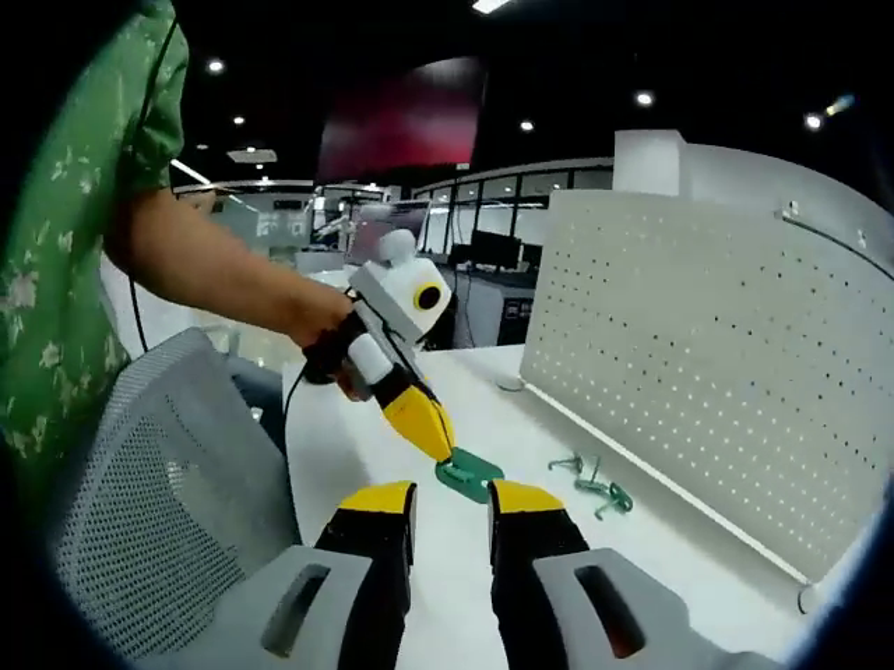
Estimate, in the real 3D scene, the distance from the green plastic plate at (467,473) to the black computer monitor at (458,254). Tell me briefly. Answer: It's about 286.2 cm.
